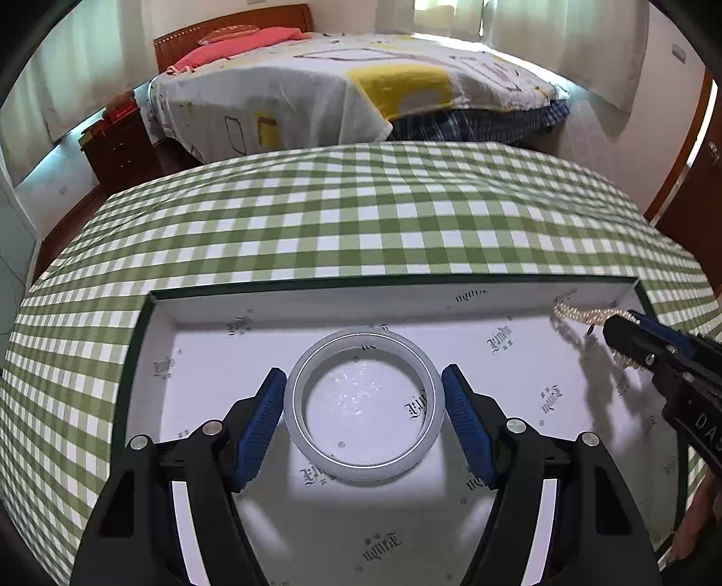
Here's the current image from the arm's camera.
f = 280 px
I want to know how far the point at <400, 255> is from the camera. 180mm
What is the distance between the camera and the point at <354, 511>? 99mm
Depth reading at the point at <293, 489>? 103mm
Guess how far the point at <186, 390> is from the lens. 126mm
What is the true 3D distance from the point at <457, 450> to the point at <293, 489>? 79mm
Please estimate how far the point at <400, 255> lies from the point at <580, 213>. 214mm
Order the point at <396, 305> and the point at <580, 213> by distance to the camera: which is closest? The point at <396, 305>
